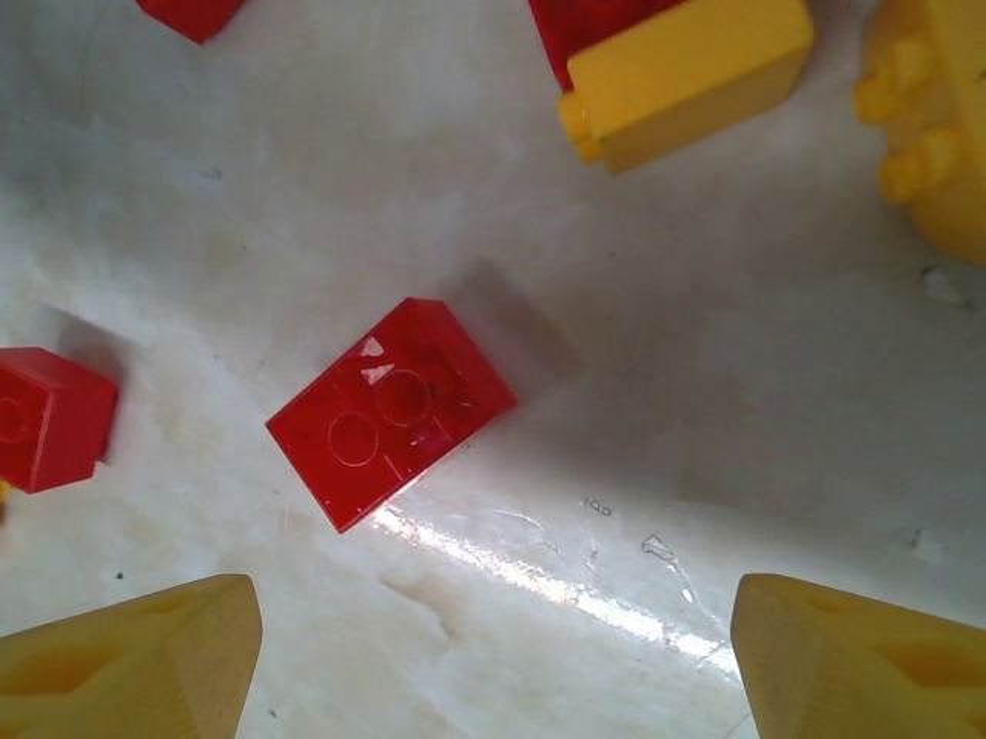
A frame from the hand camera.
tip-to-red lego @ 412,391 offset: left: 1.8 cm, up: 1.2 cm, forward: 4.9 cm
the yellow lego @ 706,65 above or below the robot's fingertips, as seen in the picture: above
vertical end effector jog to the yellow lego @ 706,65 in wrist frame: up: 7.6 cm
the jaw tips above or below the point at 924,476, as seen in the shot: below
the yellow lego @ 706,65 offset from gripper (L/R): right: 3.6 cm
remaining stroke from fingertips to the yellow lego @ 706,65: 4.6 cm
